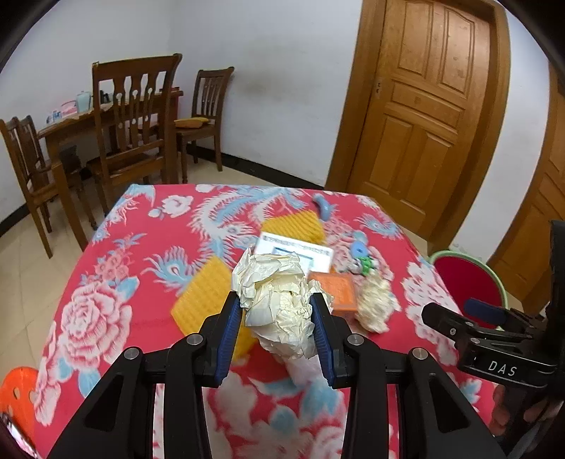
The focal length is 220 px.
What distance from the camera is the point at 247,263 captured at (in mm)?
121

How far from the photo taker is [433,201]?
1.263 meters

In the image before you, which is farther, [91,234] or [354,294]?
[91,234]

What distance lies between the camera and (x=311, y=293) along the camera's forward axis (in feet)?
0.369

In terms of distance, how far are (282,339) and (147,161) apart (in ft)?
3.596

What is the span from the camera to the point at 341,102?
43.95 inches

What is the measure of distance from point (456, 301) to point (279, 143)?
4.880ft

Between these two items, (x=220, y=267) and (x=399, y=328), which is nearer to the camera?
(x=220, y=267)

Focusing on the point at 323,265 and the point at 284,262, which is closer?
the point at 284,262

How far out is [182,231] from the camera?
11.95 inches

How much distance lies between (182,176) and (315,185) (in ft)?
3.280

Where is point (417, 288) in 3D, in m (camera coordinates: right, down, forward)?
(0.209, 0.070, 0.273)

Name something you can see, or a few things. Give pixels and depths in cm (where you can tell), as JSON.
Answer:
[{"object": "door", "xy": [427, 117], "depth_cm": 102.0}, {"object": "crumpled cream paper ball", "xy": [279, 303], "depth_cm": 10.5}, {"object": "box", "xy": [296, 249]}, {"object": "wall", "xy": [282, 88], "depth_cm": 125.6}]

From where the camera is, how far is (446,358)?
0.183m

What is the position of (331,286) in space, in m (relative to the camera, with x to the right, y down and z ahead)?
(0.052, 0.043, 0.202)

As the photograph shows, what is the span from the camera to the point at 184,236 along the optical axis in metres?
0.296

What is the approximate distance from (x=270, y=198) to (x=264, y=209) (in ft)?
0.141

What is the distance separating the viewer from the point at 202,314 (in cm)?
17.4
